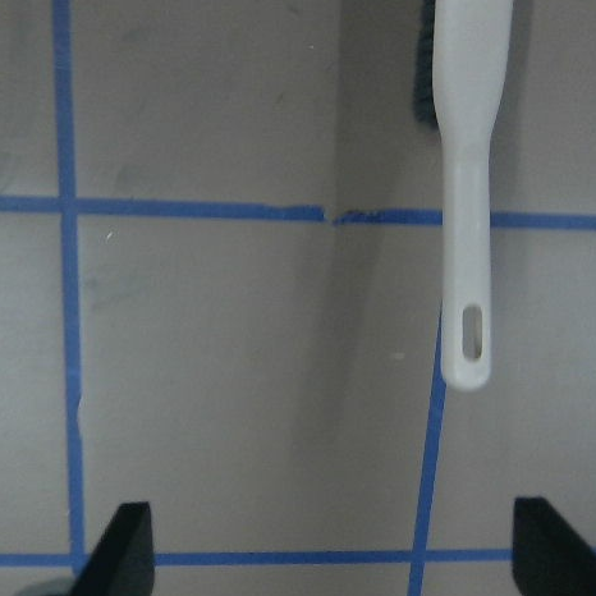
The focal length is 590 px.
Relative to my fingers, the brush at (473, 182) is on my right.
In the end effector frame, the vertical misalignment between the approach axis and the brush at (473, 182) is 101 millimeters up.
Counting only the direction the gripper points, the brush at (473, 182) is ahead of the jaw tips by 149 millimeters.
